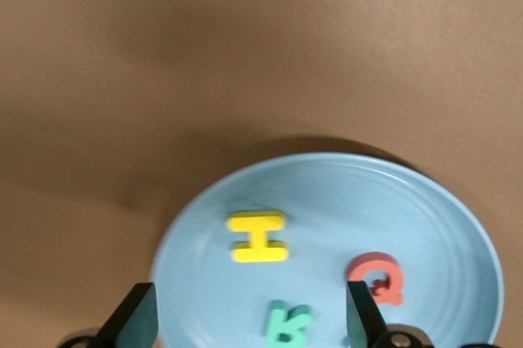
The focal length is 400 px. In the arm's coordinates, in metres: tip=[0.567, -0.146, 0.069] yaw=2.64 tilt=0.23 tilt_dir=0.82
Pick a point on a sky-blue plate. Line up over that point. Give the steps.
Sky-blue plate: pixel (442, 230)
Spot straight below the gripper: (263, 217)
Error right in the image: about 0.101 m
Error up in the image: about -0.010 m
Image right, in the arm's axes = (cos(yaw), sin(yaw)) = (cos(2.64), sin(2.64)) = (-0.877, 0.481)
Image up, in the arm's axes = (-sin(yaw), cos(yaw)) = (-0.481, -0.877)
Move = error right * image right + error up * image up = 0.101 * (-0.877, 0.481) + (-0.010) * (-0.481, -0.877) = (-0.084, 0.057) m
Goal = tip + move = (0.567, -0.146) + (-0.084, 0.057) = (0.483, -0.089) m
Distance to move = sqrt((-0.084)^2 + 0.057^2) = 0.102 m
Lined up before the move (within 0.02 m)? 0.102 >= 0.02, so no
